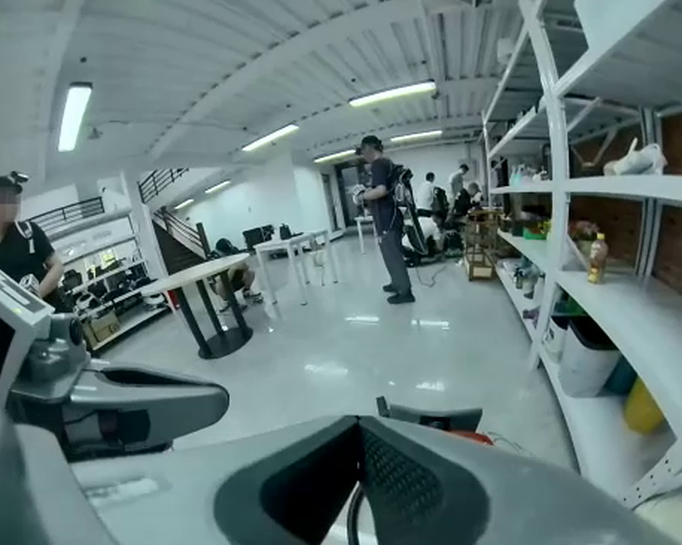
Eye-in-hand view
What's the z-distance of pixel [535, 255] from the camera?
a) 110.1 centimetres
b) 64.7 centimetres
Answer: a
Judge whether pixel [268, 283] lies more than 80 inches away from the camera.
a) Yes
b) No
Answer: a
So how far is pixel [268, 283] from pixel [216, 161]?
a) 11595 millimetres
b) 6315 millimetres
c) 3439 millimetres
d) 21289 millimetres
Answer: c
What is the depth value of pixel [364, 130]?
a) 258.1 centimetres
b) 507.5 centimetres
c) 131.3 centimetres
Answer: b
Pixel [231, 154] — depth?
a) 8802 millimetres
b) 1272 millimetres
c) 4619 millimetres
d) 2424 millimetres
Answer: c
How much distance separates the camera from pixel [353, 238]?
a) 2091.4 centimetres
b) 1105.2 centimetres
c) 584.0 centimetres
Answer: c
